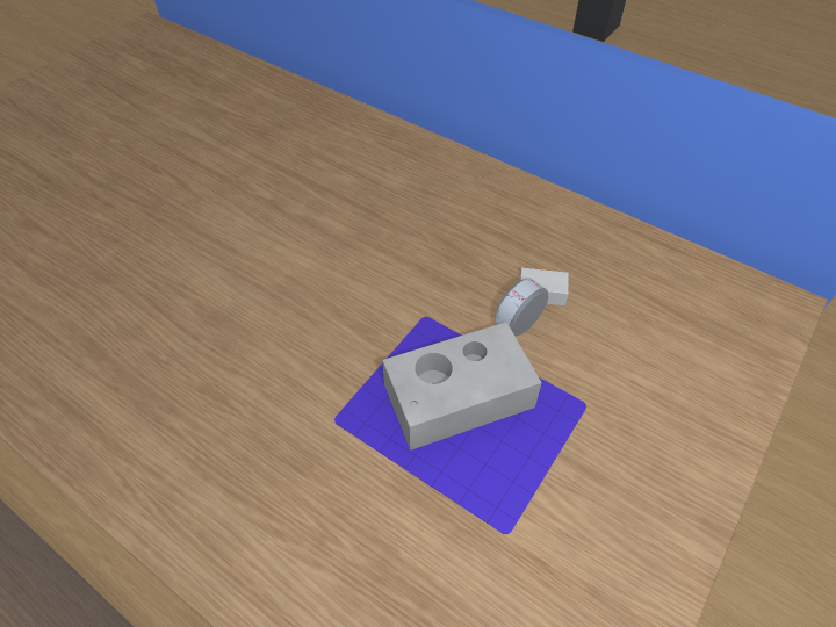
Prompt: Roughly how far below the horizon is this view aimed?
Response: 52°.

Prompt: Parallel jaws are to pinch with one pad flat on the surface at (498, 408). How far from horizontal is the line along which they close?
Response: 0°.

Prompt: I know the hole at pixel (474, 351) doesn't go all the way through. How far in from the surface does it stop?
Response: 3.1 centimeters.

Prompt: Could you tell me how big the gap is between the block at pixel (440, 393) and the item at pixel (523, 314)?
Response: 0.8 centimeters.

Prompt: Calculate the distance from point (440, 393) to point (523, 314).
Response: 17.8 centimeters.

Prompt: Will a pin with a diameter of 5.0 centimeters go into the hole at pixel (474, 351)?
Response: Nope.

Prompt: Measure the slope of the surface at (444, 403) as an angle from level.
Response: 0°.

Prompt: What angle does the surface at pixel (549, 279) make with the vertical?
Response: 90°.

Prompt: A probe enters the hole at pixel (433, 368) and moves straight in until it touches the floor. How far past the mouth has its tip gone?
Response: 4.3 centimeters.

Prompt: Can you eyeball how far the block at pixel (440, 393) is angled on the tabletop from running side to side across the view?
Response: 20°.

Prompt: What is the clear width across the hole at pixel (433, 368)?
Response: 4.9 centimeters.

